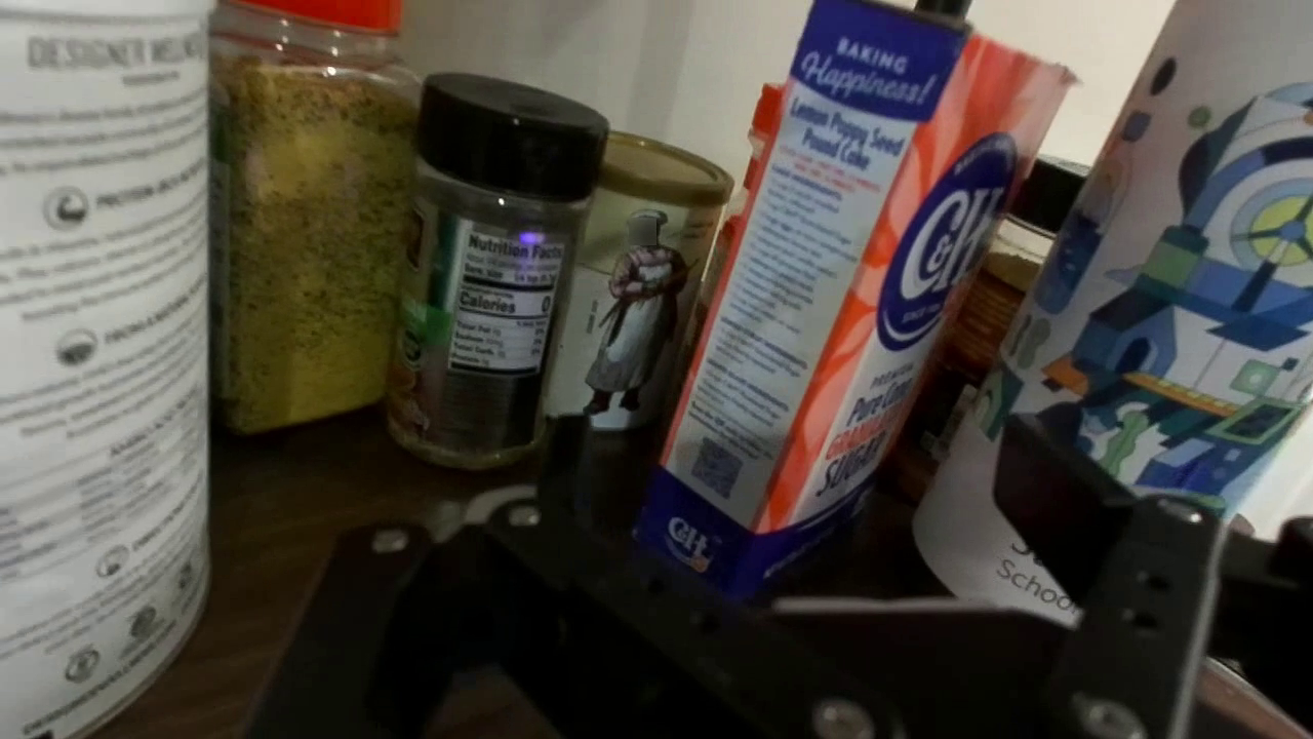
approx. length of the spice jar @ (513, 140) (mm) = 122
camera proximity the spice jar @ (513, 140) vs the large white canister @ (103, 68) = large white canister
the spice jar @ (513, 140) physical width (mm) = 48
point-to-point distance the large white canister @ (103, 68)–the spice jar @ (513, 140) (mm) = 108
